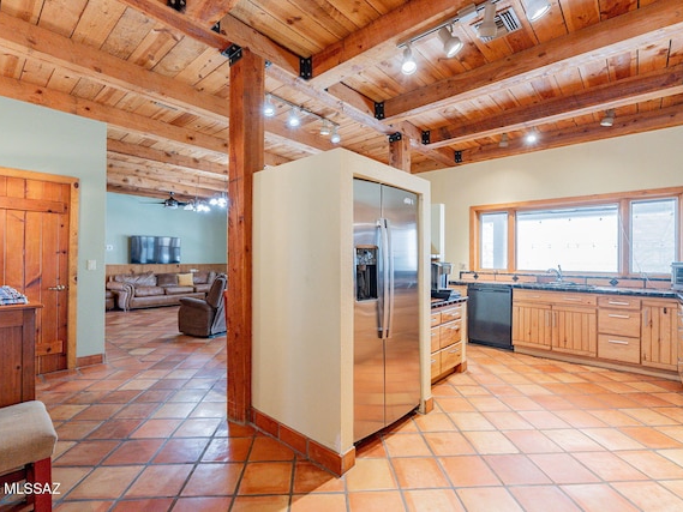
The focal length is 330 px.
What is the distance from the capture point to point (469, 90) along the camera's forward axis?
291cm

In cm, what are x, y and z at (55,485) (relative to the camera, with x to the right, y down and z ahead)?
(-150, 120, 172)

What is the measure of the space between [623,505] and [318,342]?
1.73m

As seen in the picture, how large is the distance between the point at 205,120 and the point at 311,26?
2238 mm

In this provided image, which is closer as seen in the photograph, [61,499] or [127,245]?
[61,499]

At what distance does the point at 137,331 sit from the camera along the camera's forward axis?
5307 millimetres

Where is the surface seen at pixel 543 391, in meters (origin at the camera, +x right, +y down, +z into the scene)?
(1.85, 1.24, 3.03)

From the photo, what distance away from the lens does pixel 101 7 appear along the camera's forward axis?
227cm

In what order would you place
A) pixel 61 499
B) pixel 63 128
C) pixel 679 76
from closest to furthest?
pixel 61 499 → pixel 679 76 → pixel 63 128

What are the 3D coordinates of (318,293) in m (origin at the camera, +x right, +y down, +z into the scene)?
(-0.14, 0.22, 1.98)

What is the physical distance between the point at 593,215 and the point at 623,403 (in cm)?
257

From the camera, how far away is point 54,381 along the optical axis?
123 inches

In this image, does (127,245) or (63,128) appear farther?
(127,245)

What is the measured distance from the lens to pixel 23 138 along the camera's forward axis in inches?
125

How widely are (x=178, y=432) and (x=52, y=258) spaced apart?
2472 mm

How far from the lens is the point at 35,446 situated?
140 centimetres

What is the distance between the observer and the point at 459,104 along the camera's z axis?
12.0 ft

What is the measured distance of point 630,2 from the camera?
2.14 metres

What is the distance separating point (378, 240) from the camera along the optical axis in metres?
2.18

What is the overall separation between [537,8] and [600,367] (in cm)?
366

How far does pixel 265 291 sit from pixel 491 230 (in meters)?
4.17

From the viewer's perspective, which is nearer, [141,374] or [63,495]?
[63,495]

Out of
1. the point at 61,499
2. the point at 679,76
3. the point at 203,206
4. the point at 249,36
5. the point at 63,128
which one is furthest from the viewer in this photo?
the point at 203,206
